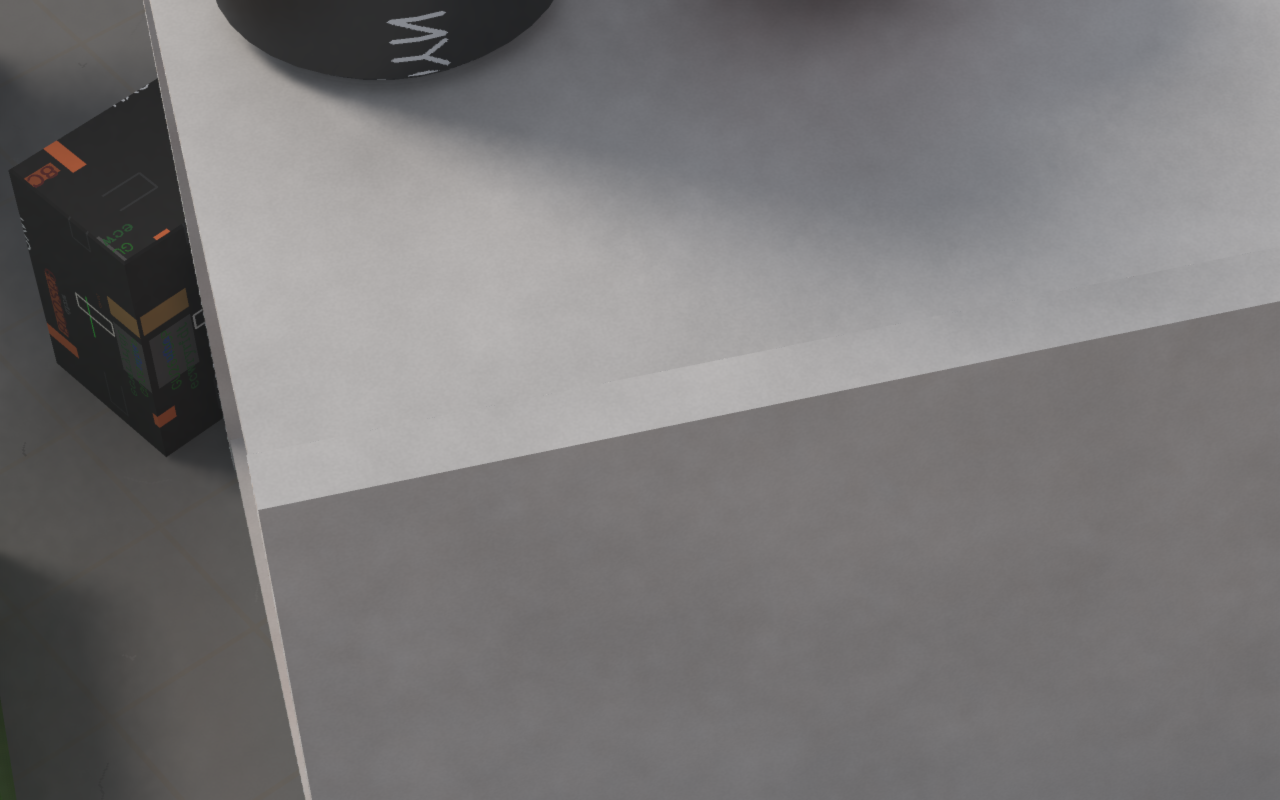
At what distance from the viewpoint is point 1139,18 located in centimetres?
71.9

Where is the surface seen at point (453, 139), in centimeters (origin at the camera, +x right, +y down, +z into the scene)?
(-4.3, -6.0, 69.7)

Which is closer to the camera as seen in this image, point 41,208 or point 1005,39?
point 1005,39

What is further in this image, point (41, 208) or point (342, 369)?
point (41, 208)

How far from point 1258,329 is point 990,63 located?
3.79 inches

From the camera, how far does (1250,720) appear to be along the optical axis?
2.561 feet

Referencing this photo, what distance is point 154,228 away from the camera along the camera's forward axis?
94.9cm

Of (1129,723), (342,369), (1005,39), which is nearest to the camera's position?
(342,369)

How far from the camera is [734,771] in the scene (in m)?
0.739

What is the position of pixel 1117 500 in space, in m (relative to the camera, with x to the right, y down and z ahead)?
(0.110, 0.023, 0.695)

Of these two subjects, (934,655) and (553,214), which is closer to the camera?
(553,214)

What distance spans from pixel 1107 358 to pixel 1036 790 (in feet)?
0.544

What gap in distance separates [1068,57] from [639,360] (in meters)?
0.139

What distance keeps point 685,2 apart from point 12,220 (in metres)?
0.433

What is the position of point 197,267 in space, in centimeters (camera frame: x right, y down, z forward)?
(-13.7, -4.1, 93.3)

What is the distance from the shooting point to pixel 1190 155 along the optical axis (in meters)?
0.688

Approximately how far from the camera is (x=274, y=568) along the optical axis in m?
0.639

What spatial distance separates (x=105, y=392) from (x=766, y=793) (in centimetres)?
35.7

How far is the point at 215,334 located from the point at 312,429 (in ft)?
1.067

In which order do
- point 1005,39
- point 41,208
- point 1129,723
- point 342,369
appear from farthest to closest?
1. point 41,208
2. point 1129,723
3. point 1005,39
4. point 342,369

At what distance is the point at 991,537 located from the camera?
694mm

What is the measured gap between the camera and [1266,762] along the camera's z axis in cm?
79.8

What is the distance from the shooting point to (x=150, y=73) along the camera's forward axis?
1137mm
